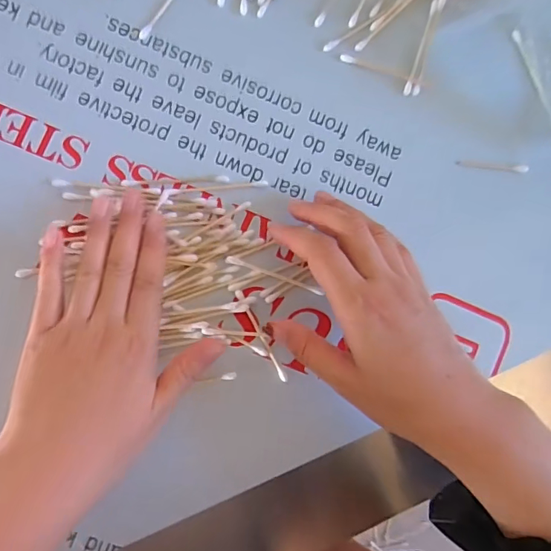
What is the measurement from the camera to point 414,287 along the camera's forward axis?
28.0 centimetres

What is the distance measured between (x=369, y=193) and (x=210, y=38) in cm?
15.7

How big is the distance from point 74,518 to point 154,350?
0.096 meters

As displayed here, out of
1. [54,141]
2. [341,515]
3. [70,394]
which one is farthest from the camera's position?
[341,515]

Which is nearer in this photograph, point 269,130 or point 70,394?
point 70,394

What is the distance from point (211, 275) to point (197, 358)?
62 mm

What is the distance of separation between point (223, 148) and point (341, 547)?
0.299m

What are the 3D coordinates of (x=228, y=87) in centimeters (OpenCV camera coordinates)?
(-3.3, -13.3, 33.1)

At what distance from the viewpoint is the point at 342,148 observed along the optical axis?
338 mm

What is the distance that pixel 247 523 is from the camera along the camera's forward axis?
41.3 cm

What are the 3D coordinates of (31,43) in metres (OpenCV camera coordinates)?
(-0.165, -0.157, 0.318)

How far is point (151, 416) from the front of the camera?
0.886 ft

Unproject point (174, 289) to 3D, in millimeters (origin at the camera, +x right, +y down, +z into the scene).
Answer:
(-69, 10, 319)

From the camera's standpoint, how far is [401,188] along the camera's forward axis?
0.339 metres

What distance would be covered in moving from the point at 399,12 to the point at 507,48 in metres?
0.086

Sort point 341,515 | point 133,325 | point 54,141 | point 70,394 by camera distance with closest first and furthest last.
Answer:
point 70,394 < point 133,325 < point 54,141 < point 341,515

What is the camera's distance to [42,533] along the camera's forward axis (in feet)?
0.749

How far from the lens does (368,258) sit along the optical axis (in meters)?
0.275

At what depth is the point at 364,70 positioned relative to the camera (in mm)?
340

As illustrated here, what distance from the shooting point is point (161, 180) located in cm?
32.4
